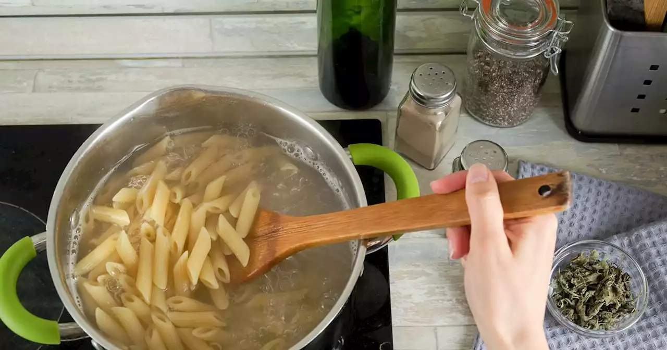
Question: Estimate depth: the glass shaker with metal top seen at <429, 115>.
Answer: about 82 cm

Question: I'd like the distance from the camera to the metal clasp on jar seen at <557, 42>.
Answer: about 82 cm

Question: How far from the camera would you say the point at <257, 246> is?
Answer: about 75 cm

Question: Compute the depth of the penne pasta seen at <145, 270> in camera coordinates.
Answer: about 75 cm

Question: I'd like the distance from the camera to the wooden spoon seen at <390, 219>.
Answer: about 69 cm

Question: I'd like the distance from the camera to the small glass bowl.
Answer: about 79 cm

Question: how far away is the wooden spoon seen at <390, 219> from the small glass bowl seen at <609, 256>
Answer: about 21 cm

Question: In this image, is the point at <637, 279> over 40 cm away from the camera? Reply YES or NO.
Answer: YES

